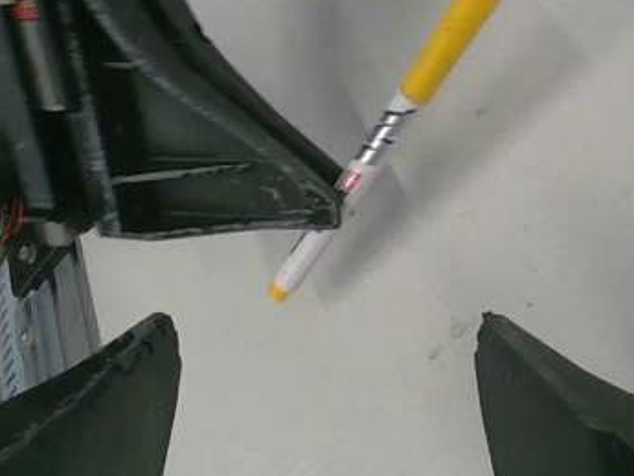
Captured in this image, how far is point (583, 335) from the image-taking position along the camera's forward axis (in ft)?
0.73

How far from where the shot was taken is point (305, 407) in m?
0.29

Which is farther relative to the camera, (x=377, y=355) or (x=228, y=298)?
(x=228, y=298)

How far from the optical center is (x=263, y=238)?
1.111 feet

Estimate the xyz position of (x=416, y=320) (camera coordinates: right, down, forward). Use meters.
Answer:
(0.037, 0.031, 0.267)

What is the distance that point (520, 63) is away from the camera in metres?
0.26

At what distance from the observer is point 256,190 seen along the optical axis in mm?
252

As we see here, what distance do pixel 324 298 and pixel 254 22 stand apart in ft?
0.55

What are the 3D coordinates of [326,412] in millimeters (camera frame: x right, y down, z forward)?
(4, 70, 287)

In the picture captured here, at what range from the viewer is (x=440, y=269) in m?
0.27

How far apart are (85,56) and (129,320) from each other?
206mm

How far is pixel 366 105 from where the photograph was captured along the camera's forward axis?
1.021ft

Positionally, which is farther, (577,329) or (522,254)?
(522,254)

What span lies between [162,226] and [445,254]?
0.340ft

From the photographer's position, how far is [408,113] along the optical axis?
8.98 inches

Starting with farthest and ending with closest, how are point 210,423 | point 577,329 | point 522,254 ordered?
point 210,423, point 522,254, point 577,329

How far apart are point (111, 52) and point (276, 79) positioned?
137 mm

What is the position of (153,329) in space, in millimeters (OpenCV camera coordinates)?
(-30, 17, 131)

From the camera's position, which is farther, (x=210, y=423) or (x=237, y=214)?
(x=210, y=423)

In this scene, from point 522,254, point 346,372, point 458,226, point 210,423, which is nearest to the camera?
point 522,254

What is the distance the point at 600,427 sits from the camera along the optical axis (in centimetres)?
8.5

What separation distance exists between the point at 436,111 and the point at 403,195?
3.6 centimetres

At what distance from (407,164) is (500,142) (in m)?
0.04
